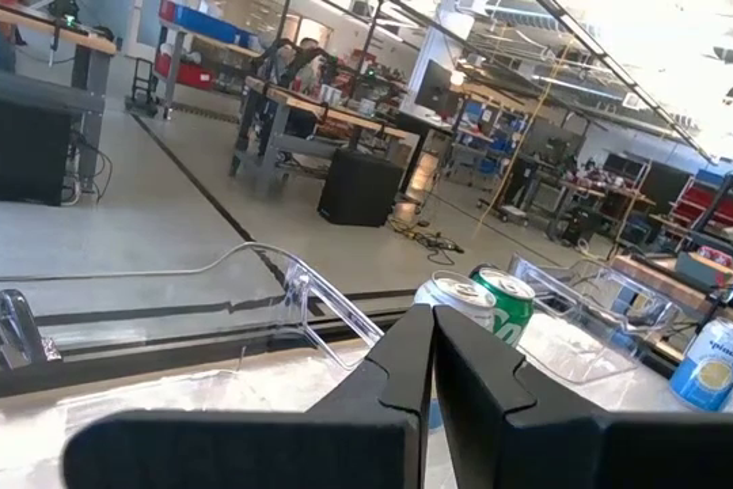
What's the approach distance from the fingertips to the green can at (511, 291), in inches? ~10.4 in
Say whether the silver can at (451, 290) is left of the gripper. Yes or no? No
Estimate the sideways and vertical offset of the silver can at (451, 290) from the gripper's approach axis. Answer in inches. Right by 1.2 in and down by 3.6 in
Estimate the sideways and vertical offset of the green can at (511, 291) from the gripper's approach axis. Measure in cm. Right by 9.1 cm and down by 11.6 cm
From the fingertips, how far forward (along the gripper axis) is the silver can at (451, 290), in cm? ~21.3 cm
